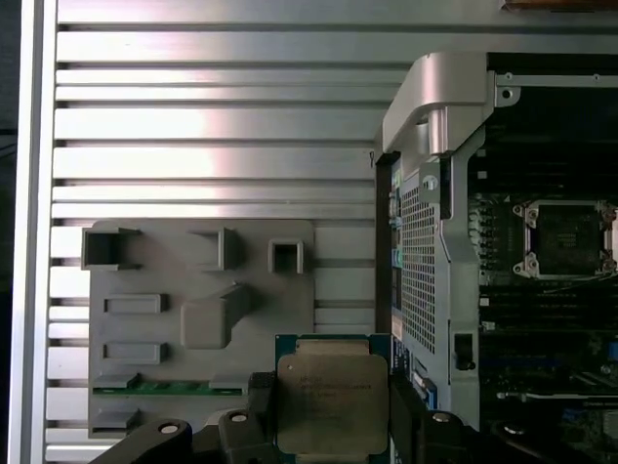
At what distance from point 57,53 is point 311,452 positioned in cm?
45.0

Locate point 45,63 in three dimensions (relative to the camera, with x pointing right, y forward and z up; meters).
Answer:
(-0.269, 0.393, 0.173)

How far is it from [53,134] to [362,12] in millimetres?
339

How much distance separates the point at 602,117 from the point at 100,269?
0.420 m

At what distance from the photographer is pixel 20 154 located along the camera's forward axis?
0.388m

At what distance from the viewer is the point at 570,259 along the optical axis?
1.177 feet

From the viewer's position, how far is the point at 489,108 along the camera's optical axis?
219mm

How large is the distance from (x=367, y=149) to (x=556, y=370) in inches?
10.25

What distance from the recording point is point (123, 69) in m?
0.394

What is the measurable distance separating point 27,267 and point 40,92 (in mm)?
178

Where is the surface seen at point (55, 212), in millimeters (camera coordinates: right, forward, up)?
(-256, 387, 20)

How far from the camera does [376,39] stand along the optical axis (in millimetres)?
394

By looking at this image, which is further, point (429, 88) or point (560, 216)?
point (560, 216)

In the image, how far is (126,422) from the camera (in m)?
0.345

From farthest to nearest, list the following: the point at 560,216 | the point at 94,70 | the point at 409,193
the point at 94,70 > the point at 560,216 > the point at 409,193

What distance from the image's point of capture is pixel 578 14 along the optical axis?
397mm

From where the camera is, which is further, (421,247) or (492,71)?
(421,247)

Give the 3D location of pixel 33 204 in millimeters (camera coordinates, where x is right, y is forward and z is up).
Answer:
(-279, 389, 28)

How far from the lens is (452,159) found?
230mm

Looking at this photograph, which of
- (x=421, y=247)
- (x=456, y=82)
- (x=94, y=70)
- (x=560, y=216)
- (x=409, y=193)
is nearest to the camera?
(x=456, y=82)

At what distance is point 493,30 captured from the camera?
1.297 ft

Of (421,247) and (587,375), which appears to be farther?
(587,375)

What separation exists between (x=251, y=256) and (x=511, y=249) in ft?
0.806
